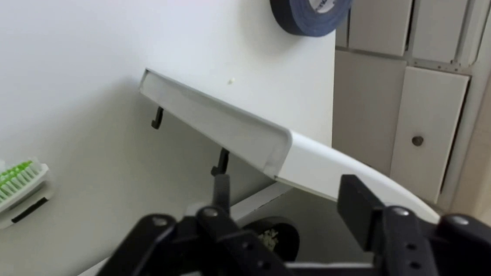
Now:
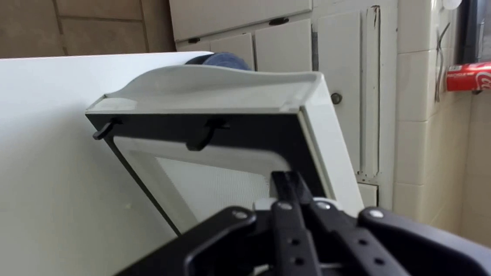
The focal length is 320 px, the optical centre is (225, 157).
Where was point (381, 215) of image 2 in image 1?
on the gripper
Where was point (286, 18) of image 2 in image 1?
out of view
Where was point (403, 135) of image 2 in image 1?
out of view
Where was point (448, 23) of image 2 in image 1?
out of view
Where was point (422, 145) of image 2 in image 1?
out of view
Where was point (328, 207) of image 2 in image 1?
on the gripper
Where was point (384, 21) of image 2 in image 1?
out of view
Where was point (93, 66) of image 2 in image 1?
out of view
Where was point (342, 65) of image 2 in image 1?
out of view
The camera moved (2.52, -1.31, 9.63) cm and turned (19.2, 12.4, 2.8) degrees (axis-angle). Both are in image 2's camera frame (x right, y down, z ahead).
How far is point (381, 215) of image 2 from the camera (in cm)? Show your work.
In image 1: it moves with the camera, so can't triangulate
Estimated depth ≈ 11.8 cm
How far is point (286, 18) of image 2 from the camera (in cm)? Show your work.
In image 1: out of view, so can't triangulate
Estimated depth ≈ 92.6 cm
